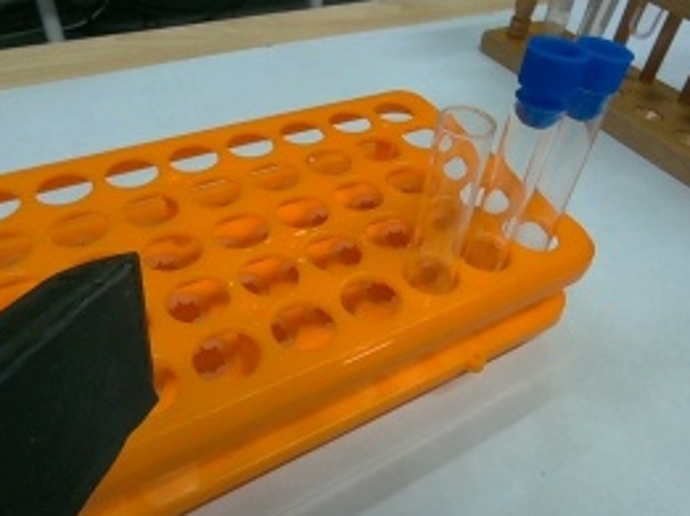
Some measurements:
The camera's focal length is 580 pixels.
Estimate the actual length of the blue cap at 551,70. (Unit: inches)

Approximately 0.9 inches.

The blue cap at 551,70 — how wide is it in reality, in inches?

Roughly 0.6 inches.

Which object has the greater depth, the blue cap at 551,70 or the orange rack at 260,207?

My answer is the orange rack.

